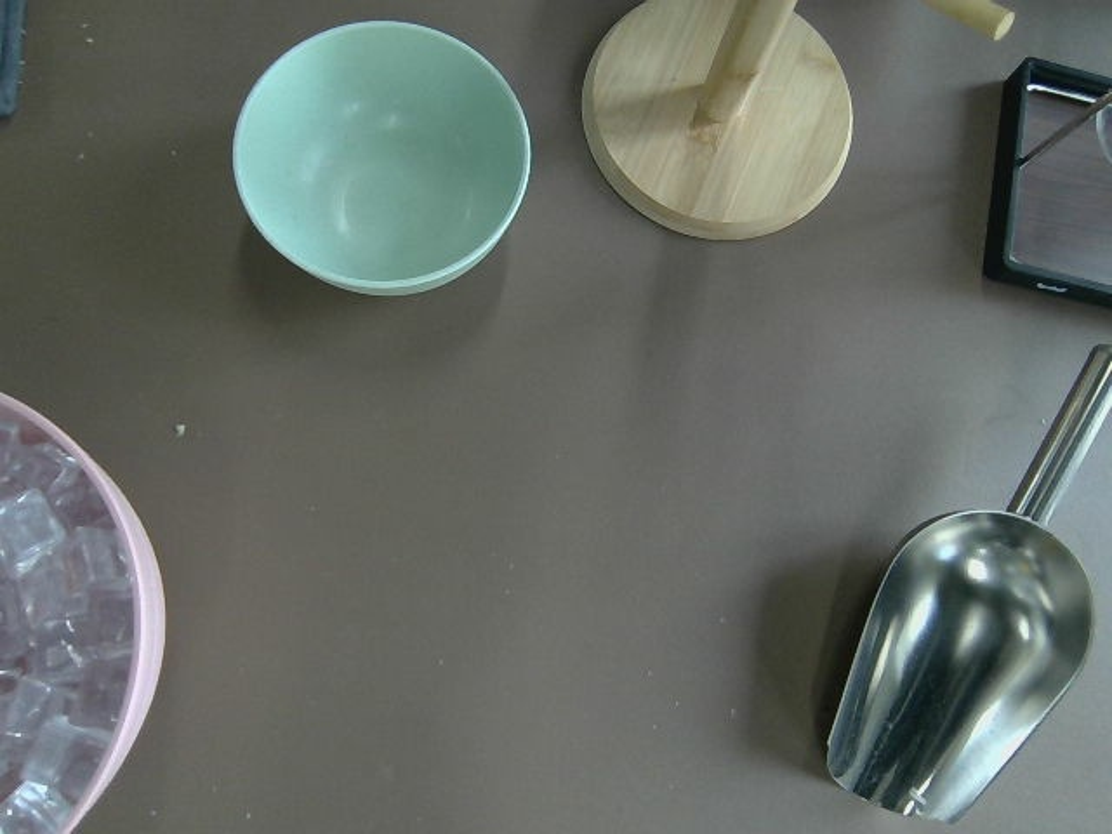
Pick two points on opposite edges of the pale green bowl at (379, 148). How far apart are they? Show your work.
Actual size ≈ 13.3 cm
Edges: (252, 91), (510, 220)
Size in the image = √((510 - 252)² + (220 - 91)²) = 288 px
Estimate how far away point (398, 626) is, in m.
0.38
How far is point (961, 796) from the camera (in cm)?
36.6
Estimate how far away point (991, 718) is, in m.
0.37
